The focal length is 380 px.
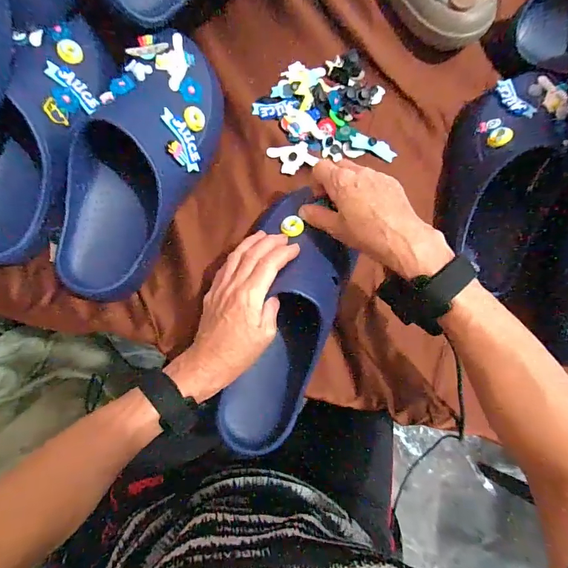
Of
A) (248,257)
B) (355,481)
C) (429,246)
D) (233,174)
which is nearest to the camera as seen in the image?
(429,246)

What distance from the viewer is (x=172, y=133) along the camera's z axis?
0.40 meters

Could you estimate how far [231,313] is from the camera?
1.103 ft

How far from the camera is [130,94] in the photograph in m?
0.39

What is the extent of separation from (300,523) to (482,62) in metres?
0.60

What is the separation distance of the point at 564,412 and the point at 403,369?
0.18 metres

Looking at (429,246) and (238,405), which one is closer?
(429,246)

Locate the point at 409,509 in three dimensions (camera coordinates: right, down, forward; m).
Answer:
(0.329, 0.599, 0.965)

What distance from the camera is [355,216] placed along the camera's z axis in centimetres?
33.9

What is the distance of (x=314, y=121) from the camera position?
478 millimetres

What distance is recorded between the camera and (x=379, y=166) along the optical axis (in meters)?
0.49

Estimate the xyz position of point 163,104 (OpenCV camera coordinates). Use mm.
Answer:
(-126, -182, 401)

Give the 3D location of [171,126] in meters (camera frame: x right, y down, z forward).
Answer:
(-0.116, -0.158, 0.396)

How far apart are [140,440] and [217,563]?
0.11 m

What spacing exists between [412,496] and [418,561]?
16.3 centimetres

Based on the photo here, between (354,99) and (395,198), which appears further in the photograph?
(354,99)

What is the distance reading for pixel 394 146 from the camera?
0.50m

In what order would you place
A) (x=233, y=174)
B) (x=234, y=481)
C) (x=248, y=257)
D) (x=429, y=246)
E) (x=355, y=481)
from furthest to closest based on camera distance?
(x=355, y=481), (x=233, y=174), (x=234, y=481), (x=248, y=257), (x=429, y=246)

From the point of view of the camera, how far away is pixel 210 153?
0.44m

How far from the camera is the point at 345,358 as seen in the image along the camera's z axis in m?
0.44

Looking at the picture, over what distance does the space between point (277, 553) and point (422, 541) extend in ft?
3.10

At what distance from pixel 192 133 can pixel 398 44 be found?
0.32m

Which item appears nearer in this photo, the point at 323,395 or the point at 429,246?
the point at 429,246
